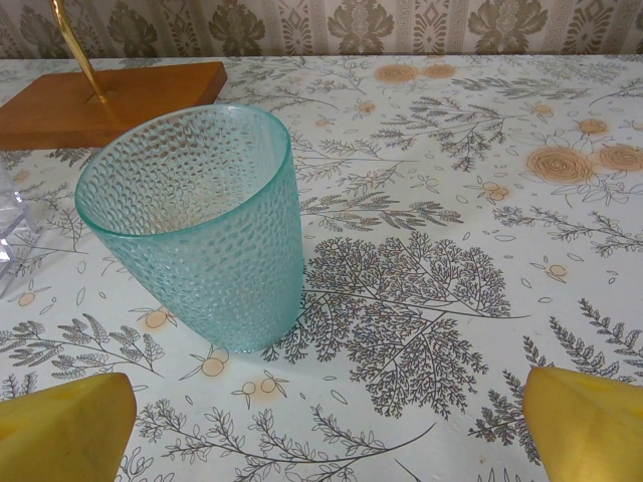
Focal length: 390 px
Measured from the camera, the spot at (348, 102) is 34.7 cm away.
The camera is separated from the spot at (110, 214) by 14.7 cm.
The spot at (235, 432) has a depth from the camera of 16.9 cm.
From the camera's viewpoint, the closer of the spot at (161, 452) and the spot at (483, 204) is the spot at (161, 452).
Between the spot at (265, 250) and the spot at (582, 398), the nearer to the camera turns out to be the spot at (582, 398).
